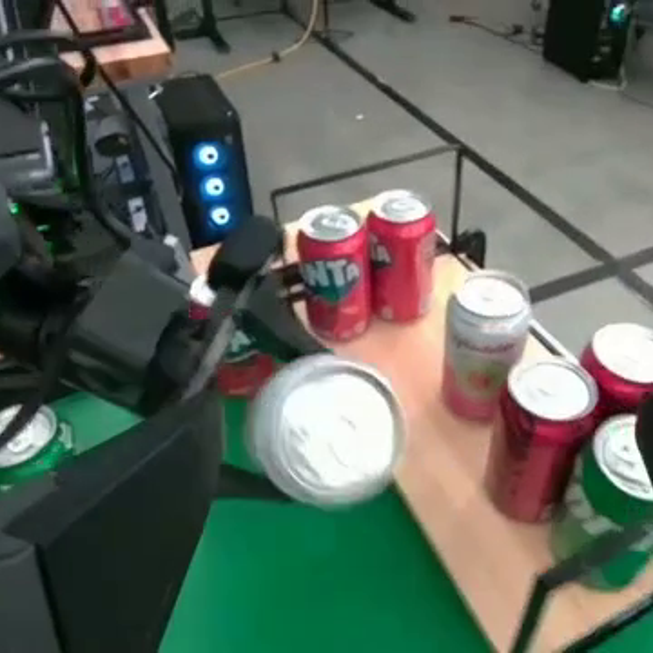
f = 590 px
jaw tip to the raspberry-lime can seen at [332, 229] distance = 0.42 metres
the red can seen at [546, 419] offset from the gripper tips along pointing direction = 0.22 metres
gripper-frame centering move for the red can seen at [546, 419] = 0.09 metres right / 0.13 metres down
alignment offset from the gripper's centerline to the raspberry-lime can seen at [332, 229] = 0.06 metres left / 0.05 metres down
